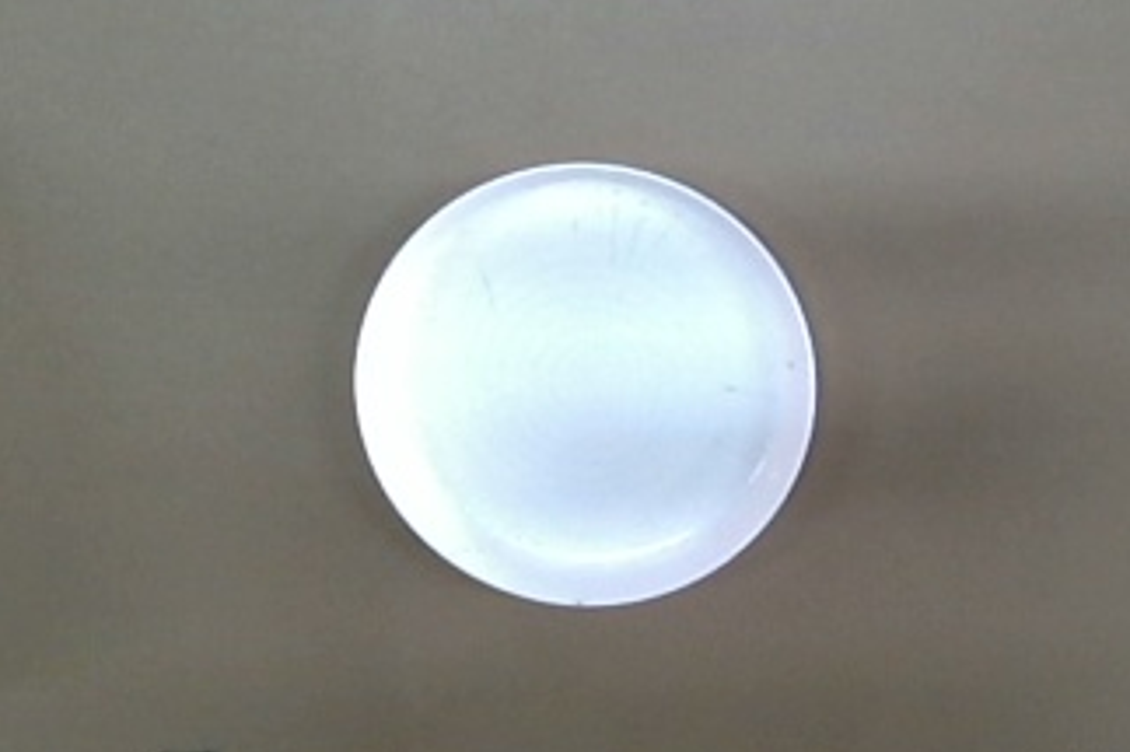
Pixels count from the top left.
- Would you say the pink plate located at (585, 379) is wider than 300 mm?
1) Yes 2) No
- 2
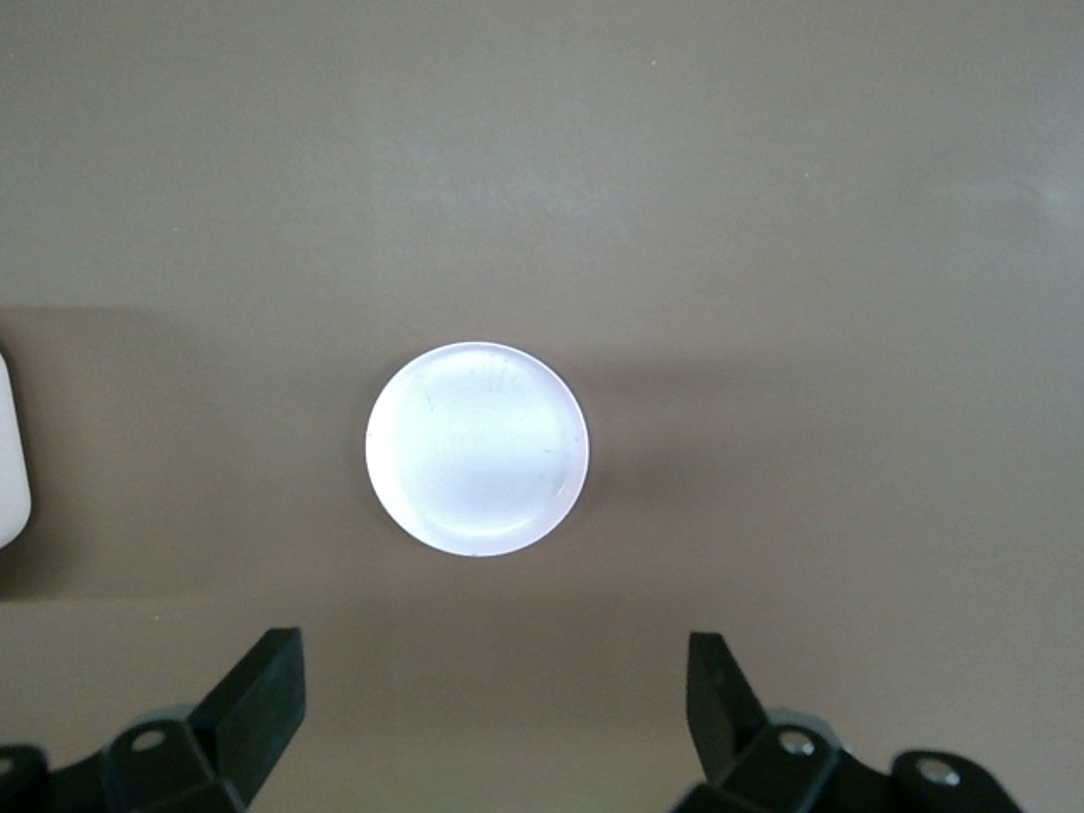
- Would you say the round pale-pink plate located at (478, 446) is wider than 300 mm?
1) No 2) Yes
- 1
